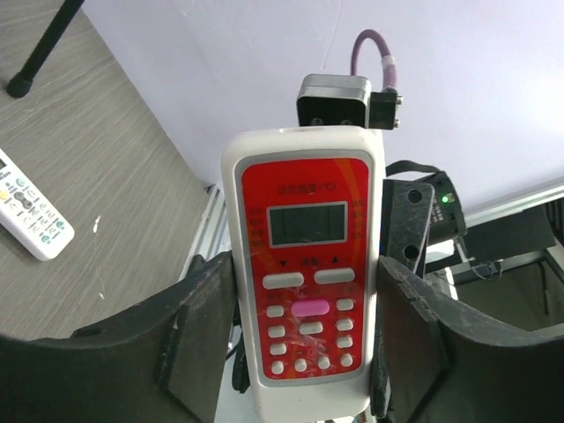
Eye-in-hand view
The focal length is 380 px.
- Between the surface at 448,25 and the surface at 274,70, what's the distance, in millimeters?
- roughly 306 millimeters
- Between the surface at 488,297 and the surface at 514,307, what's the distance, in millimeters?
- roughly 306 millimeters
- Between the surface at 395,205 and the surface at 456,135, what's the distance, in millimeters?
- roughly 619 millimeters
- Distance of the surface at 539,265 from the lens, in millimeters?
- roughly 4500 millimeters
- What's the distance from my viewpoint to the surface at 274,70, in millimeters?
- roughly 673 millimeters
- how far behind the surface at 395,205, depth-wise, is the surface at 456,135, in millimeters?
- roughly 527 millimeters
